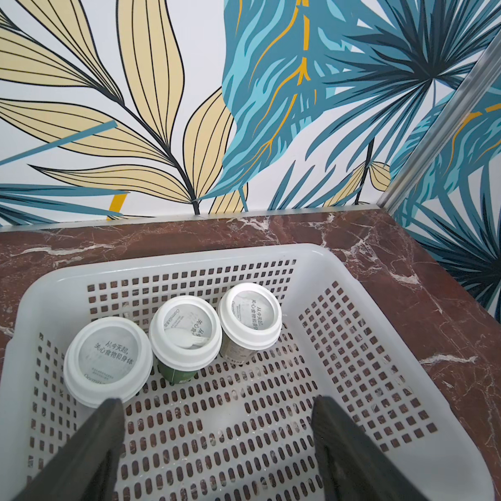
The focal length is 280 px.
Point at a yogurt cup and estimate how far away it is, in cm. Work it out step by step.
Pixel: (249, 308)
Edge pixels: (221, 324), (281, 321)
Apparent size = √((281 - 221)² + (324 - 321)²) = 60 px
True size ≈ 6.5 cm
Depth = focal length · true size / apparent size = 280 · 6.5 / 60 = 30.3 cm
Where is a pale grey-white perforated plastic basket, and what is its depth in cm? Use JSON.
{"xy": [218, 433], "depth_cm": 29.1}
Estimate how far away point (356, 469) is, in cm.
6.7
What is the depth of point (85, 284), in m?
0.27
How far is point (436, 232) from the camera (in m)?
0.67
